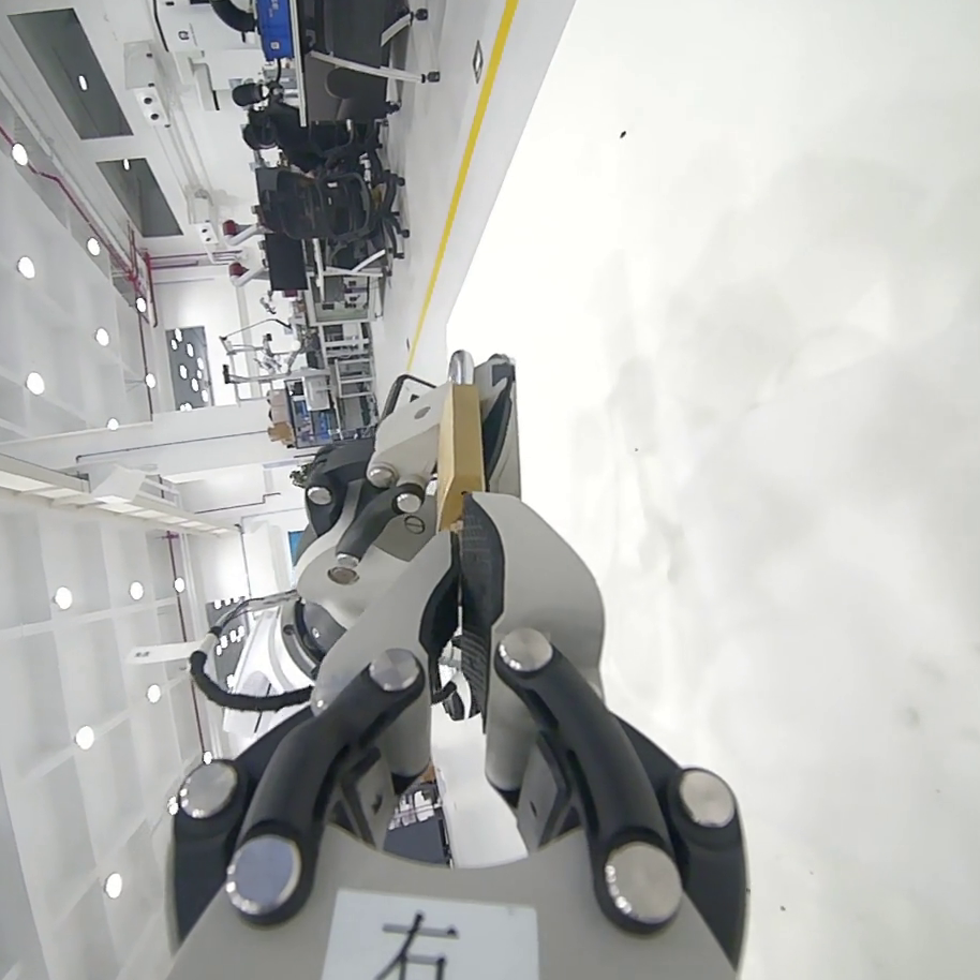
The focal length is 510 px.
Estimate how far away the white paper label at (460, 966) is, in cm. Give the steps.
Physical size ≈ 2.4 cm
Edge pixels: (326, 953), (538, 974)
Size in the image = √((538 - 326)² + (974 - 953)²) = 213 px
Depth = focal length · physical size / size in the image = 510 · 2.4 / 213 = 5.7 cm
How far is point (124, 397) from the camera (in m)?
5.919
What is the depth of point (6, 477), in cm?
377.3
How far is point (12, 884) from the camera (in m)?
3.405
